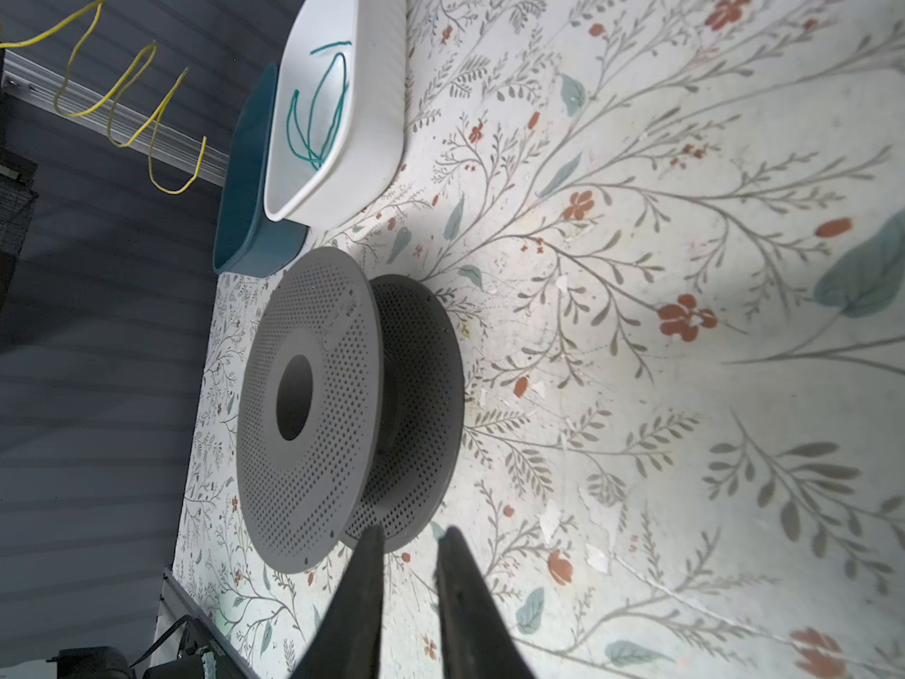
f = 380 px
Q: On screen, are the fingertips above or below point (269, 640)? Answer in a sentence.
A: The fingertips appear above point (269, 640) in the image.
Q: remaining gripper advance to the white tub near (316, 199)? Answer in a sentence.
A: The white tub is 28.2cm ahead.
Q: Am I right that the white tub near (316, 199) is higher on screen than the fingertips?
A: Yes.
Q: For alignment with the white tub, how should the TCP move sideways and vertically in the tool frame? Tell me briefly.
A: About 7.9cm to the left and 3.5cm up.
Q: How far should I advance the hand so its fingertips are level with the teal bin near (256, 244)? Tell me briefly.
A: Estimated 36.0cm.
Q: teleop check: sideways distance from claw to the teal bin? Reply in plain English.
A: 16.9cm to the left to line up with the teal bin.
